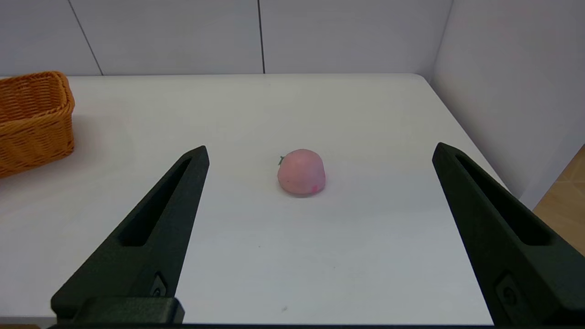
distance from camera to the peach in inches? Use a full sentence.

In this image, the depth of the peach is roughly 13.4 inches.

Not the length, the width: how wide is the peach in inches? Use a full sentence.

To fit around the peach, the fingers should spread 2.3 inches.

